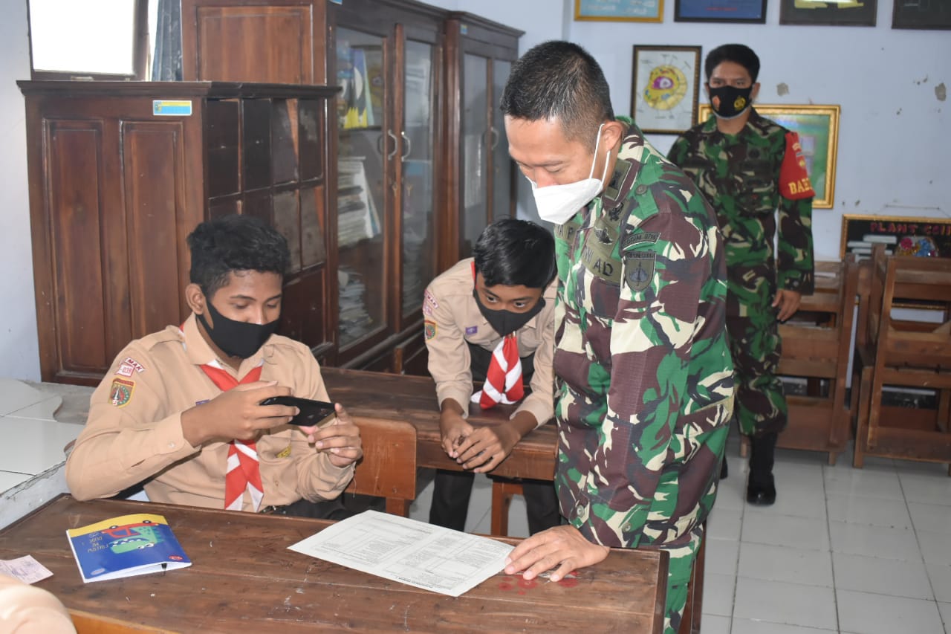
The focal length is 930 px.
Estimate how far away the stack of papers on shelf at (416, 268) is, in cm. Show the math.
Edge pixels: (411, 227), (411, 314)
Real size: about 41.2 cm
Size in the image = 314 - 227 = 87 px
Distance from the camera = focal length * real size / size in the image = 930 * 41.2 / 87 = 440.4 cm
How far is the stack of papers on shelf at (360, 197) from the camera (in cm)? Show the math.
Edge pixels: (358, 156), (359, 242)
Real size: about 34.5 cm
Size in the image = sqrt((359 - 358)^2 + (242 - 156)^2) = 86 px
Distance from the camera = focal length * real size / size in the image = 930 * 34.5 / 86 = 373.1 cm
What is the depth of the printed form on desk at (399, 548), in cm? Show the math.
Edge pixels: (288, 548), (512, 549)
Real size: about 39.4 cm
Size in the image = sqrt((512 - 288)^2 + (549 - 548)^2) = 224 px
Distance from the camera = focal length * real size / size in the image = 930 * 39.4 / 224 = 163.6 cm
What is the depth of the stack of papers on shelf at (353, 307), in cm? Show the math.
Edge pixels: (344, 268), (346, 345)
Real size: about 31.8 cm
Size in the image = sqrt((346 - 344)^2 + (345 - 268)^2) = 77 px
Distance from the camera = focal length * real size / size in the image = 930 * 31.8 / 77 = 384.1 cm
